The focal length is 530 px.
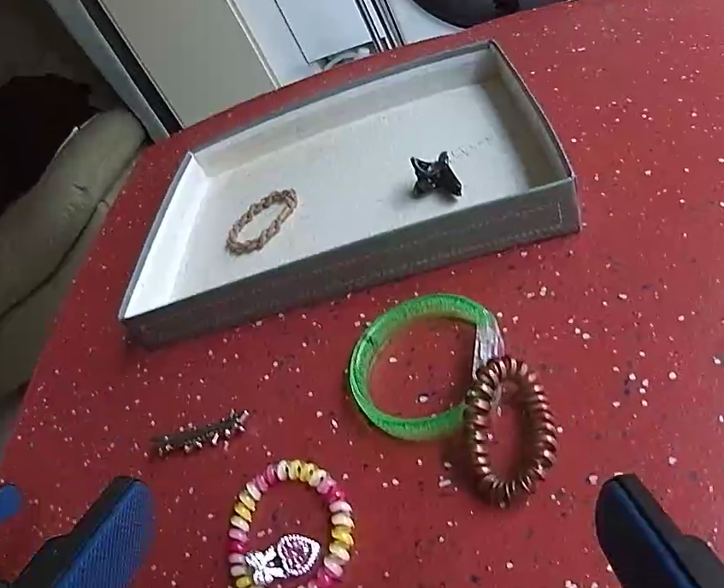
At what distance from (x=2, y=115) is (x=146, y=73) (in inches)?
19.45

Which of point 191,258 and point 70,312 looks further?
point 70,312

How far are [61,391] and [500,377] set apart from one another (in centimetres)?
34.0

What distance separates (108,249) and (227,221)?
17.0cm

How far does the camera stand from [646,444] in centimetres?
18.2

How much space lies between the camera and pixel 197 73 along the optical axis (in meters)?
1.058

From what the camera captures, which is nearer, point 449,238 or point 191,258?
point 449,238

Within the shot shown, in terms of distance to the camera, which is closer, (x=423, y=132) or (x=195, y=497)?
(x=195, y=497)

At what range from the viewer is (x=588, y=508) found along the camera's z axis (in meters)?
0.176

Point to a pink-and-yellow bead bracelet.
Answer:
[291,539]

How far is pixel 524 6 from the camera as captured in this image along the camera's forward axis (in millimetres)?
1154

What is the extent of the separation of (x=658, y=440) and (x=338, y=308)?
184 millimetres

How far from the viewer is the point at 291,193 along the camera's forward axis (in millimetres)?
382

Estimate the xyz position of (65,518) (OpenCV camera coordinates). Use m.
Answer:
(-0.193, 0.141, 0.278)

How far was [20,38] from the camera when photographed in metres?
1.207

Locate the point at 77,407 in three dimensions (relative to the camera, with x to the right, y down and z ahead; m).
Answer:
(-0.212, 0.081, 0.344)

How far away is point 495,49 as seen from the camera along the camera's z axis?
1.242ft

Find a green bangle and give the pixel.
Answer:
(418, 366)

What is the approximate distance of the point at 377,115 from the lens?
0.428 metres

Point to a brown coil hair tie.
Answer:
(509, 430)
